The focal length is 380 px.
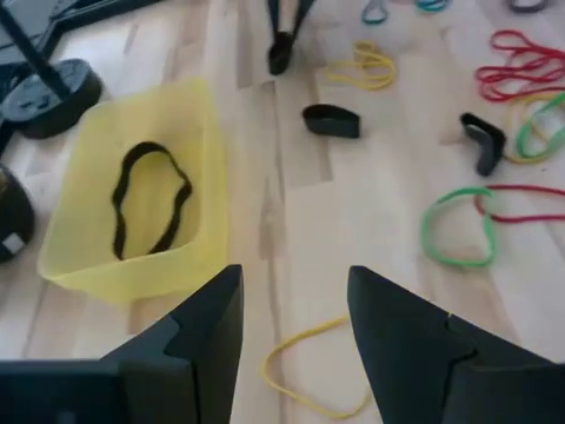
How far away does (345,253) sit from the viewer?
11.12 inches

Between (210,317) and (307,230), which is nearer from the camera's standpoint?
(210,317)

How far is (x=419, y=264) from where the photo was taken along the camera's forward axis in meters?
0.27

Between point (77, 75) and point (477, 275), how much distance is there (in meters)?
0.50

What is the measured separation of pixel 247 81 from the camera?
1.400ft

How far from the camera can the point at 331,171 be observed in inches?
12.93

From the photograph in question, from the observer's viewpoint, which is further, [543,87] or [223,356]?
[543,87]

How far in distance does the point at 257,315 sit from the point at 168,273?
0.07 m

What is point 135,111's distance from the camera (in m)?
0.36

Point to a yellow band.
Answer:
(306, 376)

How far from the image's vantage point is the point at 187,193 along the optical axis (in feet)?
1.12

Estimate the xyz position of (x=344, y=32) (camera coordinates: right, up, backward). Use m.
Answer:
(0.069, 0.203, -0.436)

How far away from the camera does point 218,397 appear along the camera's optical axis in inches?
2.85

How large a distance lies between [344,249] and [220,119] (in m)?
0.20

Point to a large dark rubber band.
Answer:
[119, 212]

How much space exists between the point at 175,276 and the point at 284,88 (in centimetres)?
23.6

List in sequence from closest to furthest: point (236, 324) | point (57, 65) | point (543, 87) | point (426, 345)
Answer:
point (426, 345)
point (236, 324)
point (543, 87)
point (57, 65)

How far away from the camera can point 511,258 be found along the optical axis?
25.4 centimetres

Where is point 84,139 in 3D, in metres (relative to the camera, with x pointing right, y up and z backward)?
(-0.183, 0.067, -0.341)
